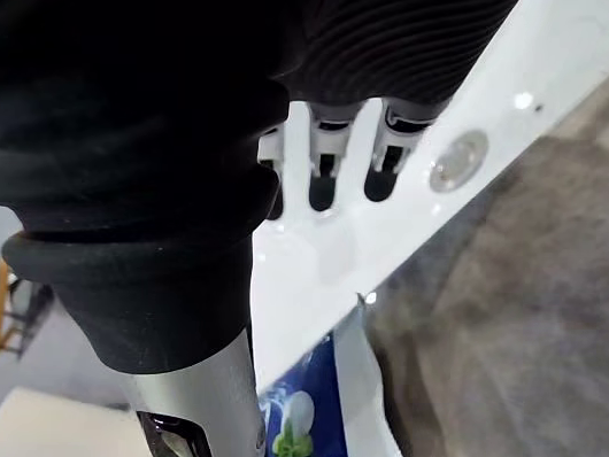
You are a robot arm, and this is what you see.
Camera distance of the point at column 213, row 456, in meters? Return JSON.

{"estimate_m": 0.073}

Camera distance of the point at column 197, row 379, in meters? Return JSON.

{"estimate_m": 0.065}

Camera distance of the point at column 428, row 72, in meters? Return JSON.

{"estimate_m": 0.099}

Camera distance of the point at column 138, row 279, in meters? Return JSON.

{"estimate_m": 0.053}

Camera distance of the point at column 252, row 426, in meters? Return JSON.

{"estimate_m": 0.078}

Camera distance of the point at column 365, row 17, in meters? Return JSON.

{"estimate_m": 0.077}

